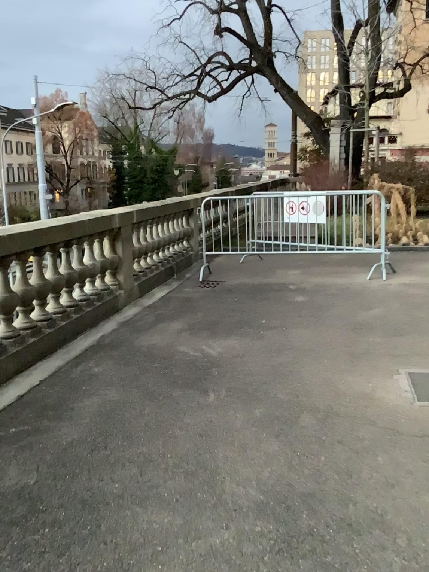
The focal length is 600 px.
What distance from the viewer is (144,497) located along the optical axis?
8.93 feet

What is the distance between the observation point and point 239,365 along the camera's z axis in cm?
450

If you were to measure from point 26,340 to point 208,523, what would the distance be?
8.87 feet

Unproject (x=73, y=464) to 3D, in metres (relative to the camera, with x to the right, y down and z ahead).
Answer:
(-0.72, 0.91, 3.06)

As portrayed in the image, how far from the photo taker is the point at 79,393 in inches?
159

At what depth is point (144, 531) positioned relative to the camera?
247 centimetres

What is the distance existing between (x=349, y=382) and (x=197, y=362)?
119cm

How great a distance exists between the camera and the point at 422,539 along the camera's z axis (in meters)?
2.34

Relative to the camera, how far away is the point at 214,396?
391cm

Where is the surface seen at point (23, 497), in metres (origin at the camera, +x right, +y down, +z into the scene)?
(-0.88, 0.97, 2.76)

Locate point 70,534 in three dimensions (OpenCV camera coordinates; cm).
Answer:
(-59, 102, 248)

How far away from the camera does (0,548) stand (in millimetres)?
2402

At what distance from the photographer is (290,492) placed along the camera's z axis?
2726 mm

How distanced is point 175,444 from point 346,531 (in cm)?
112

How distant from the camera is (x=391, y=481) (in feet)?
9.10
